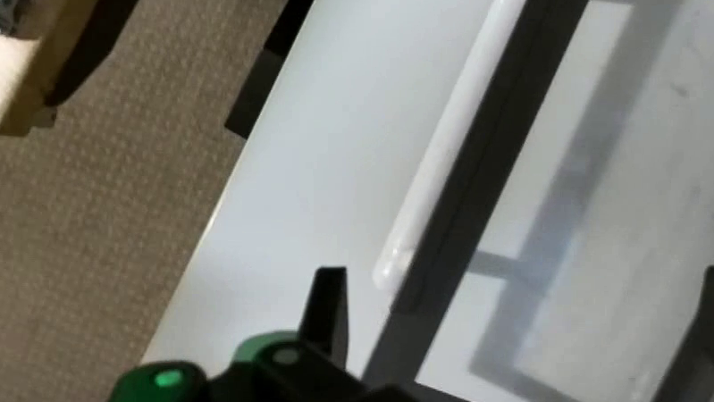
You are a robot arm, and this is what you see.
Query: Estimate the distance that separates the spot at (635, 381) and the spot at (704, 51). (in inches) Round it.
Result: 7 inches
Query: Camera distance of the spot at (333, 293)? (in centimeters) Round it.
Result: 14 centimeters
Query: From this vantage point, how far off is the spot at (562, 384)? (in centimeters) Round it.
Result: 36 centimeters
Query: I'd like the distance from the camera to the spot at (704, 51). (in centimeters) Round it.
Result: 34 centimeters
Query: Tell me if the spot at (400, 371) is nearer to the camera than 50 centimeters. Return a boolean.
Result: true
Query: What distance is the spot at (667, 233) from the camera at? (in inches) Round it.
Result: 14 inches
